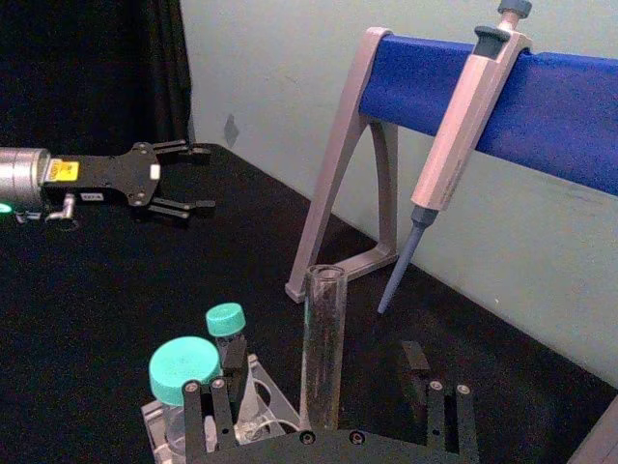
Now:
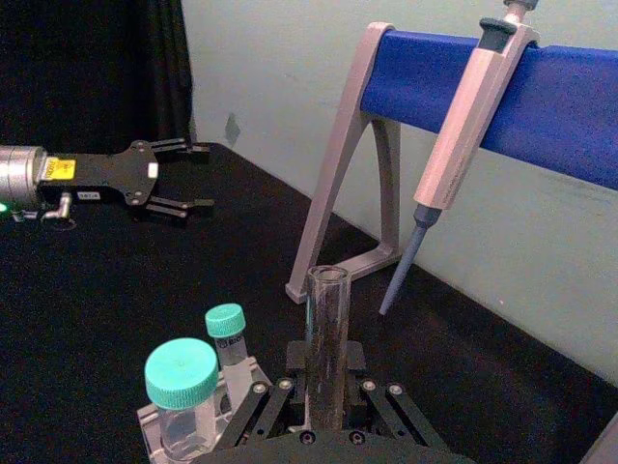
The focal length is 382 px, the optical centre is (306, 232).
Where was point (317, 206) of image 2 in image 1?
[316, 207]
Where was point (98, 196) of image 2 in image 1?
[101, 197]
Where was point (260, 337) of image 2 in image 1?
[261, 337]
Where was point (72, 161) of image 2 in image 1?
[76, 163]
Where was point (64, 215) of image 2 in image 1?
[68, 215]
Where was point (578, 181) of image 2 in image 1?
[572, 183]
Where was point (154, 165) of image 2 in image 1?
[156, 167]
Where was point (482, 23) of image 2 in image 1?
[477, 31]
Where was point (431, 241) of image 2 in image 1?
[428, 241]
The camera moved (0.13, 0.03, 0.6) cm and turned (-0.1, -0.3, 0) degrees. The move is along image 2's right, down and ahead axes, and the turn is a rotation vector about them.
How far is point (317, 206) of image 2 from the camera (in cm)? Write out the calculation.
Match in image 1: (316, 207)
Lens distortion: small
Corrected for the turn = (316, 207) rotated by (0.1, 0.3, 0) degrees = (318, 206)
Disparity in x = 318 − 317 = 1 px, too small to triangulate
Depth by eye ≈ 38.1 cm
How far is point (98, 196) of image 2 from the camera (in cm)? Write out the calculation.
Match in image 1: (101, 197)
Lens distortion: small
Corrected for the turn = (101, 197) rotated by (0.1, 0.3, 0) degrees = (104, 196)
Disparity in x = 104 − 98 = 6 px, too small to triangulate
Depth by eye ≈ 34.5 cm
